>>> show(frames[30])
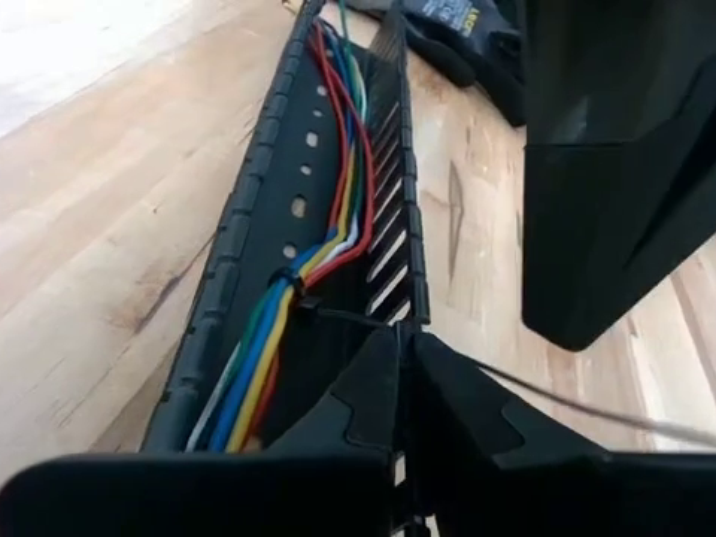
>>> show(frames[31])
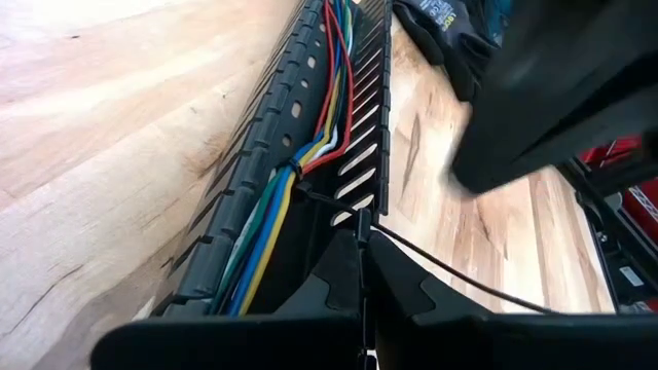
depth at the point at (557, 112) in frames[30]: 8.4 cm.
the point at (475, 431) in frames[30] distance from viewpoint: 6.4 cm.
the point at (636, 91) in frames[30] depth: 7.5 cm.
